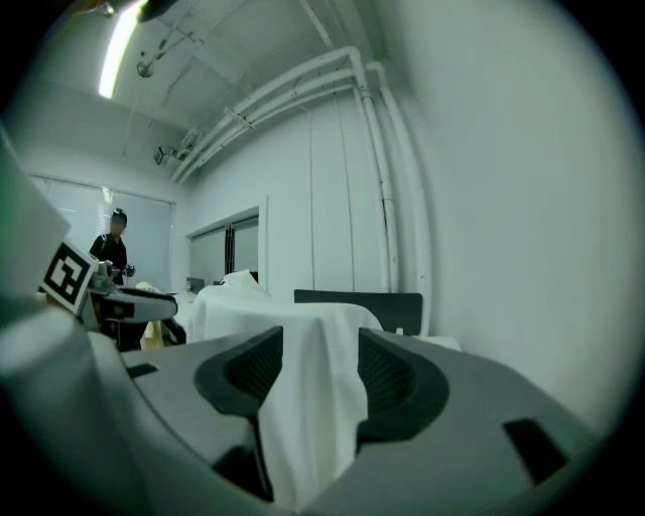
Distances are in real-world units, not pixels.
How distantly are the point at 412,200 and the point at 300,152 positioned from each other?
1.054m

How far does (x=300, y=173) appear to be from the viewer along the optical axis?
4.023 ft

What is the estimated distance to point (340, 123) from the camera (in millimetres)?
1088

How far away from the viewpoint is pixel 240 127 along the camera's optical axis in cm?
134.1

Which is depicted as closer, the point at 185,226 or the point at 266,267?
the point at 266,267

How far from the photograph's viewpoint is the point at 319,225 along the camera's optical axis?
3.695 feet

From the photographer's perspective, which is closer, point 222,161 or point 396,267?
point 396,267

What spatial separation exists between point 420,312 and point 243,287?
845 millimetres

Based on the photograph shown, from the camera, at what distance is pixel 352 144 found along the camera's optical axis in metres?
1.039

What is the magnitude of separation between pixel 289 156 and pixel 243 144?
1015 mm

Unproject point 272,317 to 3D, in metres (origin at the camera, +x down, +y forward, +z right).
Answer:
(0.062, 0.138, -0.048)

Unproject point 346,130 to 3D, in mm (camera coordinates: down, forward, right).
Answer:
(-1043, 1064, 206)

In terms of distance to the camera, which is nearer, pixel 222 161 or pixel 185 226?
pixel 222 161

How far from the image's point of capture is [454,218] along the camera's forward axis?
2.457 ft

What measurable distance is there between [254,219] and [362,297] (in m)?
1.479

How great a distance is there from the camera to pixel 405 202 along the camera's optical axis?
34.80 inches

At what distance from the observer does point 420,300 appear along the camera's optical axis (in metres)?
0.708

